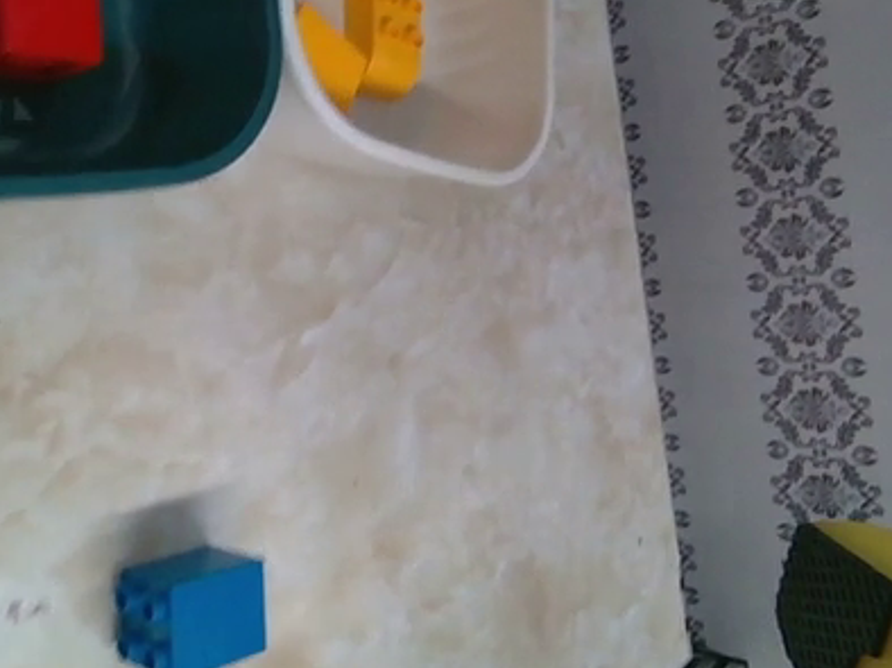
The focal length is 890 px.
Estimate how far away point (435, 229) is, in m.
0.443
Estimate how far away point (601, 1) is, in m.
0.585
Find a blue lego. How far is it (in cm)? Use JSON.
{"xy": [193, 607], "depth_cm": 28.9}
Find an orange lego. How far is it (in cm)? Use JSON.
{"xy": [383, 1], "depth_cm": 39.7}
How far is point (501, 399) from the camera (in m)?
0.470
